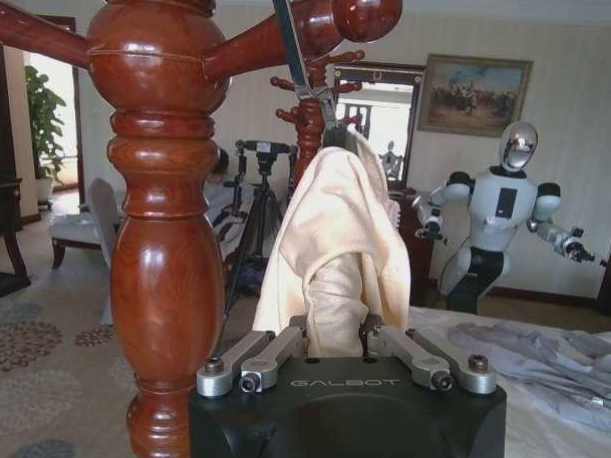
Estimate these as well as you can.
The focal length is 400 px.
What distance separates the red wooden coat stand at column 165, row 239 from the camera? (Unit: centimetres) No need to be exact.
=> 27 cm
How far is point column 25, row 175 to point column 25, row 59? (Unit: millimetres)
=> 1338 mm
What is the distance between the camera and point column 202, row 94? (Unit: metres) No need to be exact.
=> 0.25 m
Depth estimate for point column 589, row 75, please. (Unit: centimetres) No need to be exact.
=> 304 cm
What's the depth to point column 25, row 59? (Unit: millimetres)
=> 4475 mm
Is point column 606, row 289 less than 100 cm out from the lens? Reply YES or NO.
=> NO
